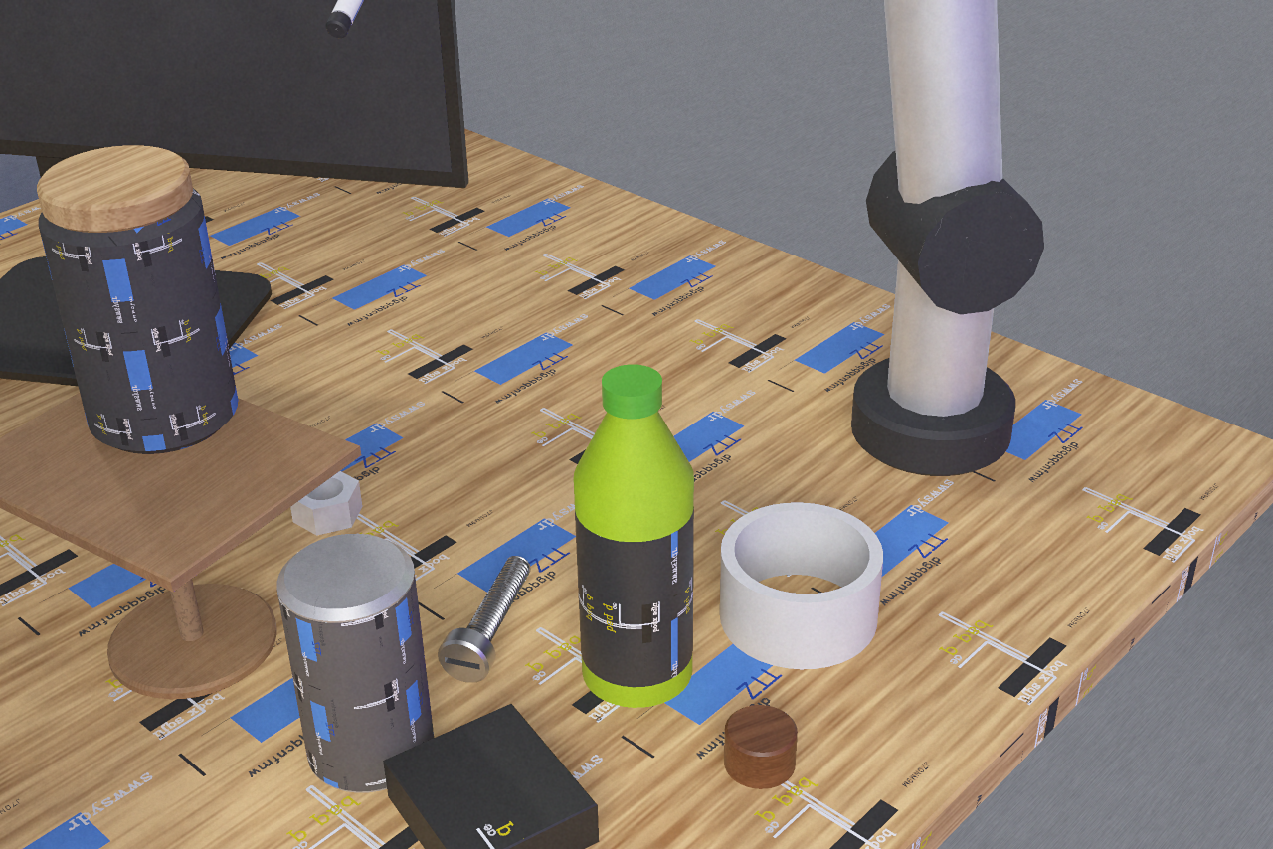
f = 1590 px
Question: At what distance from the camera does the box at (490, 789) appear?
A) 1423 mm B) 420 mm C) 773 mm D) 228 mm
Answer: C

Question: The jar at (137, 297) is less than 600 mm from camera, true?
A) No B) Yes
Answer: A

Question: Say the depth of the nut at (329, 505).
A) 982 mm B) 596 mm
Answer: A

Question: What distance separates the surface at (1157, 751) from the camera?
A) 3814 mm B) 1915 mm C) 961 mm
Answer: B

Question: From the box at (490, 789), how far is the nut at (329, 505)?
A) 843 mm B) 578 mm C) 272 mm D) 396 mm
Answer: C

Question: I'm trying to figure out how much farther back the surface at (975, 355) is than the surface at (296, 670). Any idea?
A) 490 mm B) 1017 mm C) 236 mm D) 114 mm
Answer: C

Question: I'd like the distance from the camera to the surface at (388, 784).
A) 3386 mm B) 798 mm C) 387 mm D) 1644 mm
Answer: B

